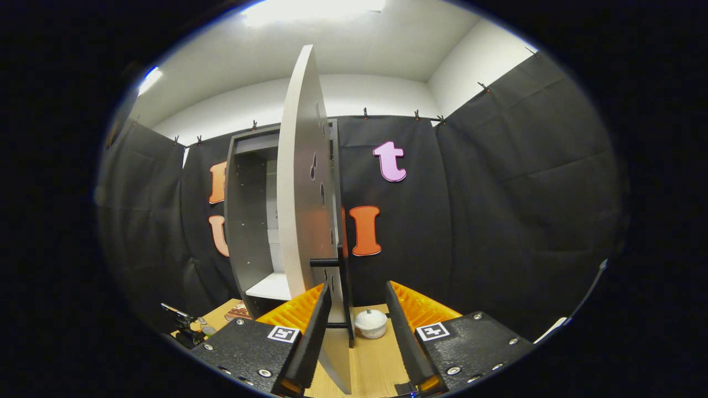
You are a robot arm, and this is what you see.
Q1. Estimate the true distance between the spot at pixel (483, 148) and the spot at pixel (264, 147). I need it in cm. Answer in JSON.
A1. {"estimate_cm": 98.2}

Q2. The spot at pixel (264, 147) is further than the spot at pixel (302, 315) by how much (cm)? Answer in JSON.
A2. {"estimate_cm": 33.6}

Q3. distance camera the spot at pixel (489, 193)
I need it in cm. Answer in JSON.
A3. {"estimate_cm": 69.8}

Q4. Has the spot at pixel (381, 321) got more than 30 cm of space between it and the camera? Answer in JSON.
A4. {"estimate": true}

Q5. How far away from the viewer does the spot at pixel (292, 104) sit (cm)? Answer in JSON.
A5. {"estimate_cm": 12.7}

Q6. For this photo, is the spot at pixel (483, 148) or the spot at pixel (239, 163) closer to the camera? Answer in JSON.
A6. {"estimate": "spot at pixel (239, 163)"}

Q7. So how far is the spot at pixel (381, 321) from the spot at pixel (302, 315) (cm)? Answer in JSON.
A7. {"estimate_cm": 52.1}

